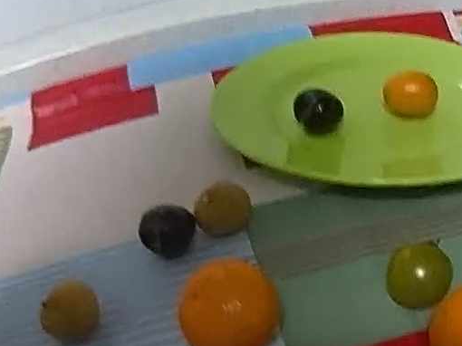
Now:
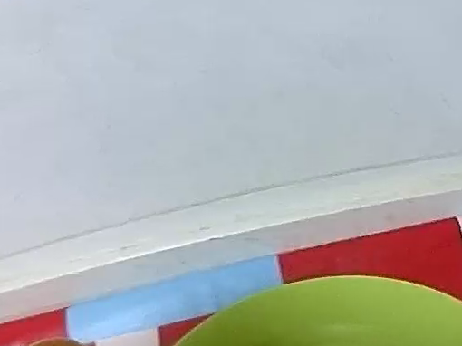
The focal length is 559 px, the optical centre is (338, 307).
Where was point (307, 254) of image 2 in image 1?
[331, 25]
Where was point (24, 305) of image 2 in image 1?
[79, 68]
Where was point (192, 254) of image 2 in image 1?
[239, 21]
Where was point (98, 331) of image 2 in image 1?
[157, 77]
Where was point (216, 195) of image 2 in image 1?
out of view
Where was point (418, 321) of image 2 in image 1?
[428, 54]
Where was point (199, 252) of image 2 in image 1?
[245, 20]
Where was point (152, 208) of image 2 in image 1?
out of view
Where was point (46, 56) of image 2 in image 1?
out of view
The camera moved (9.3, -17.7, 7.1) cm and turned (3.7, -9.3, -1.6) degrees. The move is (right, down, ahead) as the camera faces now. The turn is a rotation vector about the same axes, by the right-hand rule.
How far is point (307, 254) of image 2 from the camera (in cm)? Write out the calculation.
Same point in image 1: (331, 25)
Lens distortion: too large to triangulate
Estimated depth: about 37.8 cm
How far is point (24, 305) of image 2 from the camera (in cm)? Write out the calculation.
Same point in image 1: (79, 68)
Lens distortion: too large to triangulate
Estimated depth: about 36.9 cm
